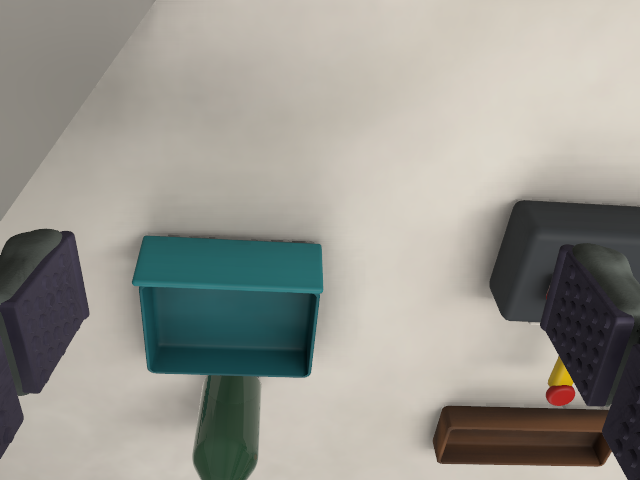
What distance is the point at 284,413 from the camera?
0.611 m

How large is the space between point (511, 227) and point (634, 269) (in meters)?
0.094

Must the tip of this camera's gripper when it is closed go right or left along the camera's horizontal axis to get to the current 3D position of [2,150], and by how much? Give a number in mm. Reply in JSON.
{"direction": "left", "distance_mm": 90}

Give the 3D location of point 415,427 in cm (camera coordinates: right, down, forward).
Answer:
(9.9, 19.5, 63.2)

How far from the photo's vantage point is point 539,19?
39.6 cm

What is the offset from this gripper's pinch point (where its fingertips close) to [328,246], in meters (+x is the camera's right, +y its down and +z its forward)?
(0.008, -0.003, 0.354)

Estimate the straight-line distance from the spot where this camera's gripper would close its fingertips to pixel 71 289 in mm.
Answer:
54

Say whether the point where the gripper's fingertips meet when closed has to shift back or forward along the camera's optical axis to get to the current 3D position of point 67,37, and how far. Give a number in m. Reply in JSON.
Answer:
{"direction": "forward", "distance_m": 0.083}

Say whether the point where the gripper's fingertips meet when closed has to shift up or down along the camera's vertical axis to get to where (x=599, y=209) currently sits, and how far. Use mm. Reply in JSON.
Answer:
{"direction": "up", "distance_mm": 32}

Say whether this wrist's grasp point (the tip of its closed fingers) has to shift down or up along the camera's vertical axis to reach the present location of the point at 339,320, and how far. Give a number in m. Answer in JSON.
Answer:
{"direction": "down", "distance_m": 0.063}

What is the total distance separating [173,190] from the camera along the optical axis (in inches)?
18.03

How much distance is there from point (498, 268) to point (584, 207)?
0.264ft

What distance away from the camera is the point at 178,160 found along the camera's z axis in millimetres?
444

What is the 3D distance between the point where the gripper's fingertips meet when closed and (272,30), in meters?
0.293

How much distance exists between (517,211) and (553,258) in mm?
45

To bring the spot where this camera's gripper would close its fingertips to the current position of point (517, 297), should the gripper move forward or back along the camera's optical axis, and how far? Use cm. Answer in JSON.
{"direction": "forward", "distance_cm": 32.9}

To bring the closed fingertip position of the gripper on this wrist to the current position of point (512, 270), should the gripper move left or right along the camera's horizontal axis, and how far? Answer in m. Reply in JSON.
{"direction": "right", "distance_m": 0.148}

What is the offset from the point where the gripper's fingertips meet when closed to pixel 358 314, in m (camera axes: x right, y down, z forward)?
(0.035, 0.057, 0.398)

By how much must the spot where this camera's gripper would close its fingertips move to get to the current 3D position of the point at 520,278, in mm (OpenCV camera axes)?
(152, 21, 320)

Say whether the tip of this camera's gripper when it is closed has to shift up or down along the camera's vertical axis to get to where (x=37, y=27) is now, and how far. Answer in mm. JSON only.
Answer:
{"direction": "up", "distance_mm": 77}
